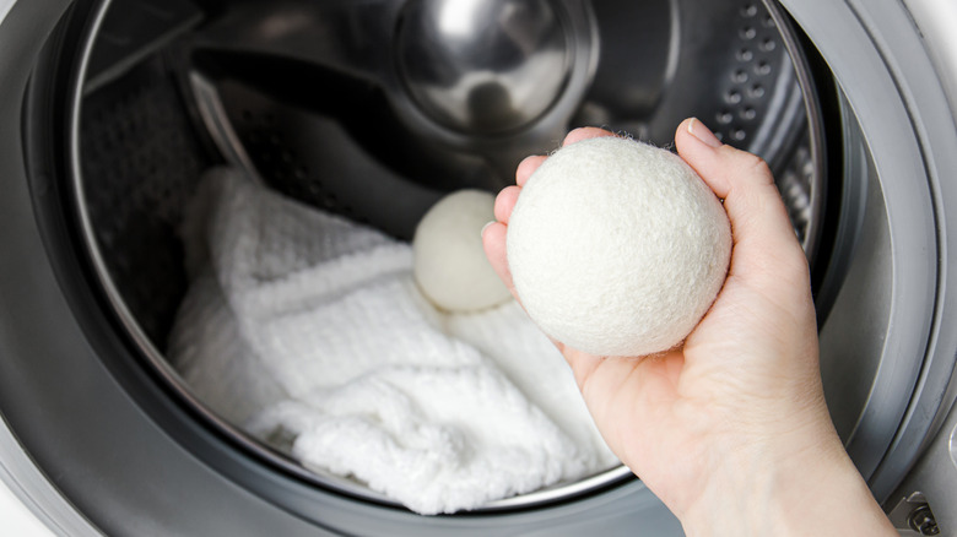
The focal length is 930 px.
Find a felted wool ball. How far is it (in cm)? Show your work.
Location: (617, 248)
Endpoints: (519, 199), (715, 294)
Span in pixels = √((715 - 519)² + (294 - 199)²) = 218 px
Physical span ≈ 6.9 cm
Depth = focal length × physical span / span in pixels = 930 × 6.9 / 218 = 29.4 cm
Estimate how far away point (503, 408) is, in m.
0.399
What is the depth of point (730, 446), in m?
0.309
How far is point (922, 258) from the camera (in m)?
0.274
